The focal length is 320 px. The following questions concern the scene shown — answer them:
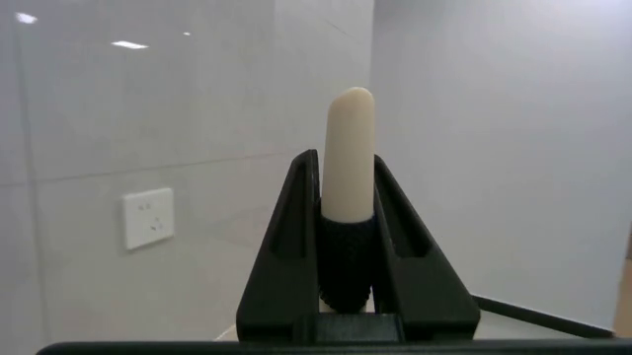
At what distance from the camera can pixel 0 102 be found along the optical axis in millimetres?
327
